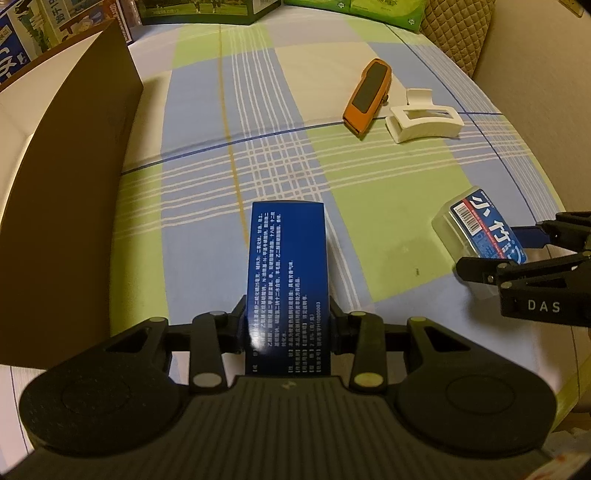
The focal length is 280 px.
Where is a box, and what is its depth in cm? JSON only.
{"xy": [288, 267], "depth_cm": 12.5}
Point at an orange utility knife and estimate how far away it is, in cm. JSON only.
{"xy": [372, 89], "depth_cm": 25.6}
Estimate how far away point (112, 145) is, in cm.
21.6
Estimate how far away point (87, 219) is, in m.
0.17
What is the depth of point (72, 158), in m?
0.15
